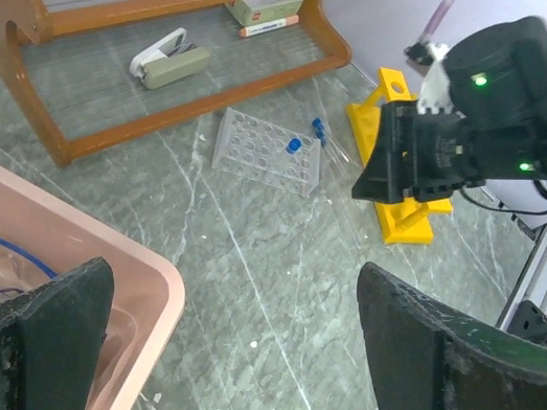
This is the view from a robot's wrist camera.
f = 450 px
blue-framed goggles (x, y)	Not in the image
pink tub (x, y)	column 144, row 276
